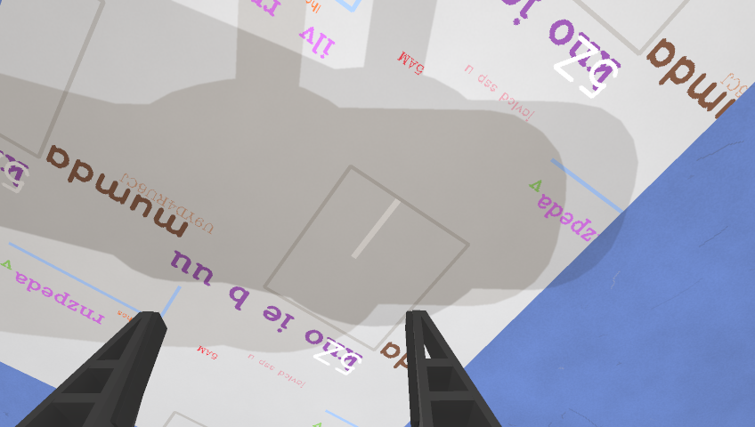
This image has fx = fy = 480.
> 3 cm forward along the gripper axis — would that still leave it short of the sheet of paper at pixel (325, 180)? Write 1 for yes and 0 for no.
1
> Lateral shift needed to align the end effector with the spot at (166, 410)?
Left by 7.3 cm.
> How far sideways must you move the gripper to be aligned with the sheet of paper at pixel (325, 180)?
Right by 0.6 cm.
> how much left or right till im lined up with the spot at (730, 33)
Right by 13.4 cm.
> What is the distance between the camera and the spot at (730, 33)?
14.9 cm.
